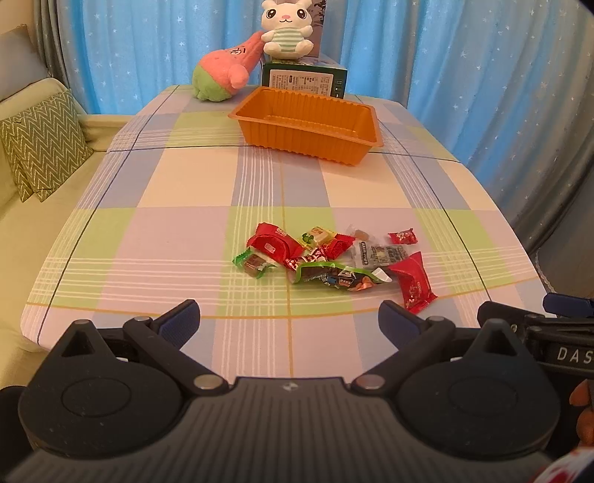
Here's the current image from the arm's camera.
Would someone who claims the red snack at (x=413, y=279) lies right of the image centre be mistaken? Format: JSON Answer: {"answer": "no"}
Which half of the picture (right or left) would you mask so that the red snack stays visible? Format: JSON Answer: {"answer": "left"}
